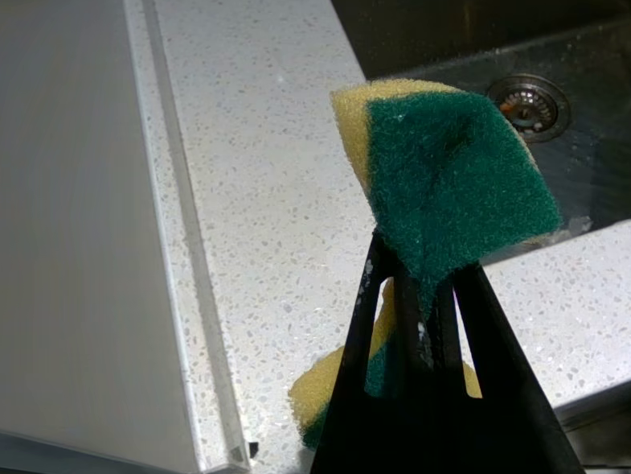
<question>Is the distance from the camera to the surface at 563,53 greater than the distance to the surface at 547,362? (yes/no)</question>
<answer>Yes.</answer>
<question>Give an estimate of the distance between the surface at 516,71 and the surface at 547,375.</question>
<answer>About 561 mm.</answer>
<question>Tell me how far into the scene the surface at 547,375 sits, measured from the camera.</question>
<answer>About 289 mm.</answer>
<question>How far off is the surface at 516,71 from whoever took this picture?</question>
<answer>About 726 mm.</answer>
<question>Length of the straight line joining the surface at 547,362 and the surface at 563,53?</question>
<answer>About 600 mm.</answer>
